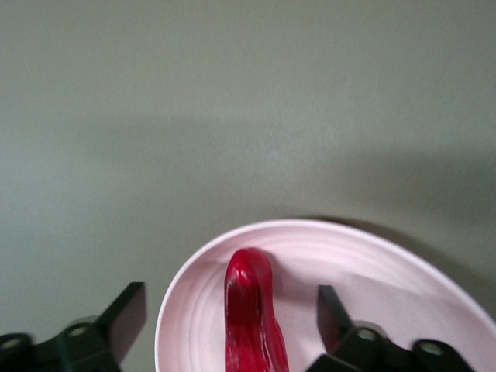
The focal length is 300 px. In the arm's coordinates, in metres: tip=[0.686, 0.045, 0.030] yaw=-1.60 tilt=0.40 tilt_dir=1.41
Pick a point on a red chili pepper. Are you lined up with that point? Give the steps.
Red chili pepper: pixel (256, 349)
Where the gripper would land: (231, 302)
Gap right in the image ≈ 0.018 m
Gap up in the image ≈ -0.017 m
Image right, in the arm's axes = (cos(yaw), sin(yaw)) = (cos(-1.60), sin(-1.60)) = (-0.029, -1.000)
Image up, in the arm's axes = (-sin(yaw), cos(yaw)) = (1.000, -0.029)
Move = gap right * image right + gap up * image up = 0.018 * (-0.029, -1.000) + (-0.017) * (1.000, -0.029) = (-0.018, -0.018) m
Target = tip + move = (0.686, 0.045) + (-0.018, -0.018) = (0.668, 0.027) m
Distance to move = sqrt((-0.018)^2 + (-0.018)^2) = 0.025 m
Lined up (within 0.02 m)? 0.025 >= 0.02, so no
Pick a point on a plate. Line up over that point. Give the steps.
Plate: pixel (386, 287)
Where the gripper would land: (231, 302)
Gap right in the image ≈ 0.079 m
Gap up in the image ≈ 0.011 m
Image right, in the arm's axes = (cos(yaw), sin(yaw)) = (cos(-1.60), sin(-1.60)) = (-0.029, -1.000)
Image up, in the arm's axes = (-sin(yaw), cos(yaw)) = (1.000, -0.029)
Move = gap right * image right + gap up * image up = 0.079 * (-0.029, -1.000) + 0.011 * (1.000, -0.029) = (0.009, -0.079) m
Target = tip + move = (0.686, 0.045) + (0.009, -0.079) = (0.695, -0.034) m
Distance to move = sqrt(0.009^2 + (-0.079)^2) = 0.080 m
Lined up before moving (within 0.02 m)? 0.080 >= 0.02, so no
